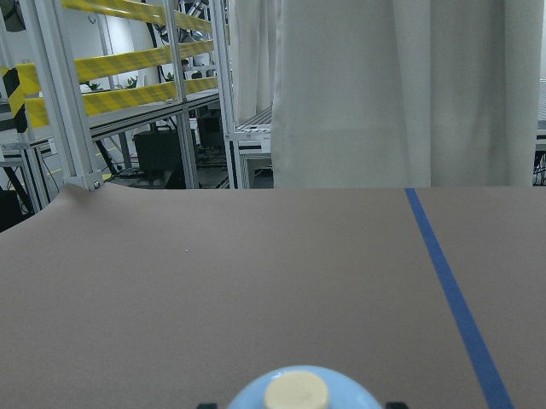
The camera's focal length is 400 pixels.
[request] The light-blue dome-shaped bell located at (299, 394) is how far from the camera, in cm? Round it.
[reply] ~15 cm
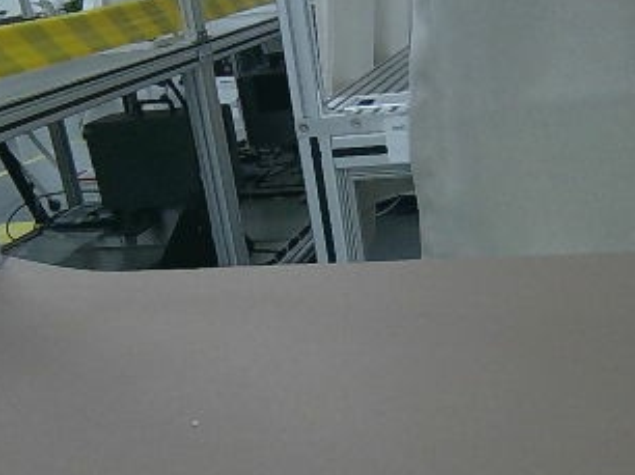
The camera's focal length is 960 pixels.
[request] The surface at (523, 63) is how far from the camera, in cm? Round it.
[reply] ~100 cm
